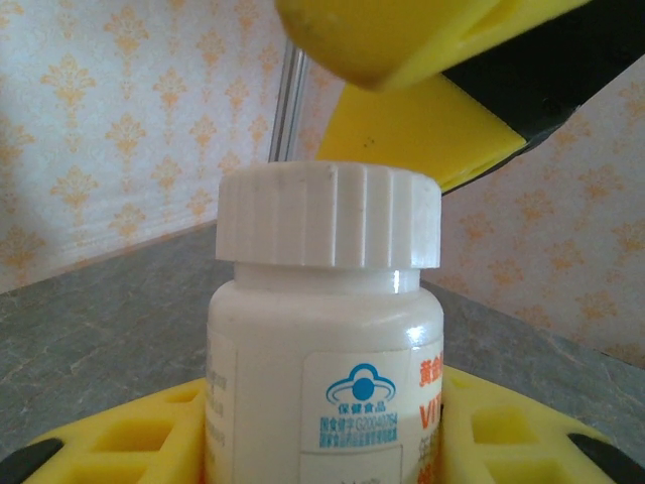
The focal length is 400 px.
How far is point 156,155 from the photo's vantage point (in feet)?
1.901

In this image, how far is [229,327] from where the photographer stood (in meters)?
0.062

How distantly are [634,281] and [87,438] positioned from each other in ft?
2.439

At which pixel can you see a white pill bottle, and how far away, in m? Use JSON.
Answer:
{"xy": [328, 374], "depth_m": 0.056}

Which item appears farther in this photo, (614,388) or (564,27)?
(614,388)

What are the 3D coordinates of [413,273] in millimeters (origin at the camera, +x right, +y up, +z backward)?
(16, -5, -66)

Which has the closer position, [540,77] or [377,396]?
[377,396]

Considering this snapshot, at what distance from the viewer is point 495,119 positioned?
113mm

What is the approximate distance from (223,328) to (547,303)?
0.727 meters

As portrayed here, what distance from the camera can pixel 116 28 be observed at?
463 mm

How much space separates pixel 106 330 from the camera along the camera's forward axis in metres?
0.412

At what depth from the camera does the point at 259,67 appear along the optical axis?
70.2 cm

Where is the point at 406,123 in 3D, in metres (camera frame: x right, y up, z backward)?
(0.025, 0.033, -0.111)

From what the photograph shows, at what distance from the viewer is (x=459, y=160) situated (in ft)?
0.359

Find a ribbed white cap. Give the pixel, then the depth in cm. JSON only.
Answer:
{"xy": [332, 216], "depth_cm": 5.6}

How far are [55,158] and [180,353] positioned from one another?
0.893 feet

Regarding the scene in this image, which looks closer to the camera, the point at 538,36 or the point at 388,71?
the point at 388,71

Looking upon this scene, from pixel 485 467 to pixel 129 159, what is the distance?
57.9 centimetres

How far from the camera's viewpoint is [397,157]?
0.109m
